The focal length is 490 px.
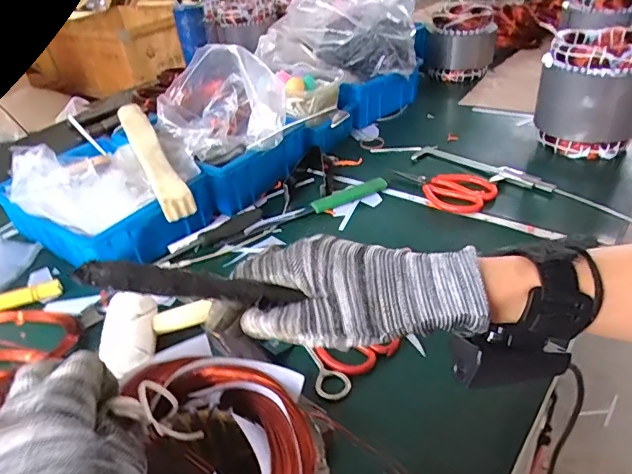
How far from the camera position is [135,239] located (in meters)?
0.641

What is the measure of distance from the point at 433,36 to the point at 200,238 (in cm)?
67.3

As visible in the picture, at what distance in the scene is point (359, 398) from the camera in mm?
470

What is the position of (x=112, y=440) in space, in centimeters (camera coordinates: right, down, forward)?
(-9.0, 9.0, 21.8)

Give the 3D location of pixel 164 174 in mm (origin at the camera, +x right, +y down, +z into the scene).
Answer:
(-199, -82, 646)

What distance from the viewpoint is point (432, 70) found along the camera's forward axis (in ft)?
3.673

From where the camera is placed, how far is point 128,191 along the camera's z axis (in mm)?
693

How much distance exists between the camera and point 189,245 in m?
0.684

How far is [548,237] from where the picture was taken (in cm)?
62.0

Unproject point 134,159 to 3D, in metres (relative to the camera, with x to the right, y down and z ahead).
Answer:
(-0.258, -0.109, 0.698)

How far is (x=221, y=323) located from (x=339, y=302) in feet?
0.260

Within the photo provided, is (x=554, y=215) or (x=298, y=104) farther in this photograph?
(x=298, y=104)

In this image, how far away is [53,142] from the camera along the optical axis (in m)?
1.048

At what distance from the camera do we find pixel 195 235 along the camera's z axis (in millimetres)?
692

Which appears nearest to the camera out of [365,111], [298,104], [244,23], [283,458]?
[283,458]

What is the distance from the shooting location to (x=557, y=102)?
0.775 m

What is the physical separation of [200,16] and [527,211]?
711mm

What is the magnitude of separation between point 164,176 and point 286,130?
18.7 cm

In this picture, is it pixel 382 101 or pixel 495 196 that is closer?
pixel 495 196

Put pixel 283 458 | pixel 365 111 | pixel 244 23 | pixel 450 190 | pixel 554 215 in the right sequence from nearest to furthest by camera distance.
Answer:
pixel 283 458 → pixel 554 215 → pixel 450 190 → pixel 365 111 → pixel 244 23

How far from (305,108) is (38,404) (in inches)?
27.05

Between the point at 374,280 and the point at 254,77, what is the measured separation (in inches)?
23.48

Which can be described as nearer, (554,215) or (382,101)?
(554,215)
